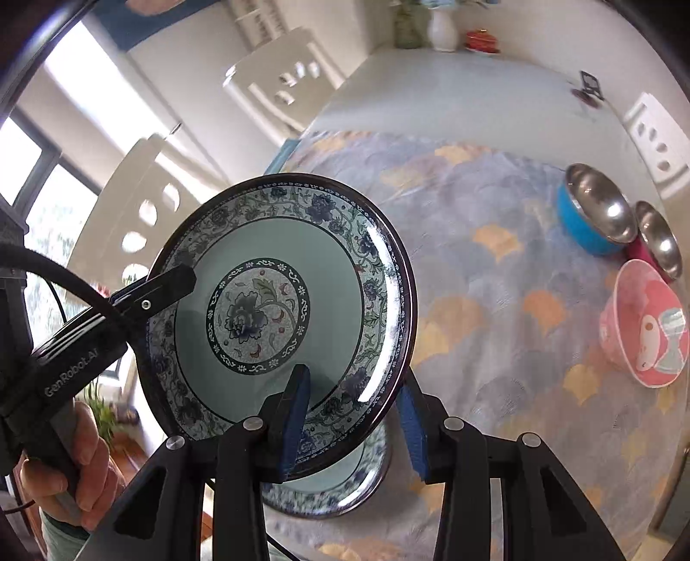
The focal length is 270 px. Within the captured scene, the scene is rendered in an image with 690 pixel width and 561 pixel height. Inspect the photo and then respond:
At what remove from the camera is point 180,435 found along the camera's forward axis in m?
0.119

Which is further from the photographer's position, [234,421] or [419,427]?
[234,421]

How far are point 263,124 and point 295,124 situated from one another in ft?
0.296

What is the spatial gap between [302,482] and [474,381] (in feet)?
0.622

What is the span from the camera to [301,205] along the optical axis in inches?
5.45

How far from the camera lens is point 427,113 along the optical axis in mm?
361

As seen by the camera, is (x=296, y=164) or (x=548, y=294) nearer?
(x=548, y=294)

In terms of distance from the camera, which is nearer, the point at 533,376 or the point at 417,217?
the point at 533,376

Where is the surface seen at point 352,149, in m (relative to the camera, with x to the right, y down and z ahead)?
(0.009, -0.235, 0.351)

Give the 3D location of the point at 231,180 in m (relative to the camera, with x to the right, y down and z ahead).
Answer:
(-0.483, -0.529, 0.953)

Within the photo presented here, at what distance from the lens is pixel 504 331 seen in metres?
0.228

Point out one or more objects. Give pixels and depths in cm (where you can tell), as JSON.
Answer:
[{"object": "blue steel bowl", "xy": [591, 215]}, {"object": "pink cartoon bowl", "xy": [646, 328]}, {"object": "blue floral plate", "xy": [285, 258], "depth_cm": 13.8}, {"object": "pastel shell-patterned mat", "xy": [495, 302], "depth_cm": 23.9}, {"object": "red steel bowl", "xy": [660, 241]}]

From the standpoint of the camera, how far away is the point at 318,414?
122mm

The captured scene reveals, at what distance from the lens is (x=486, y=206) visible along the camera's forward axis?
0.899ft

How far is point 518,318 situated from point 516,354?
0.036 meters

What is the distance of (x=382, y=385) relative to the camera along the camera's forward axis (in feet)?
0.360

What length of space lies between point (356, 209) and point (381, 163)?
0.837 ft

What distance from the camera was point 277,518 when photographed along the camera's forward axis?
0.220 m
